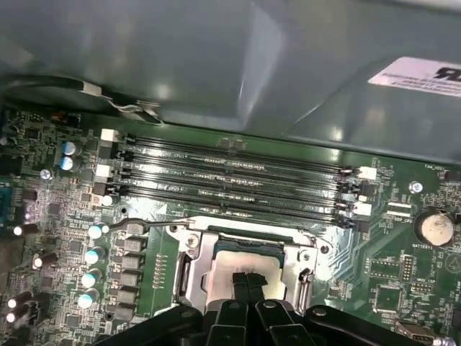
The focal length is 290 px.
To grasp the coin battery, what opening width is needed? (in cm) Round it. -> 2 centimeters
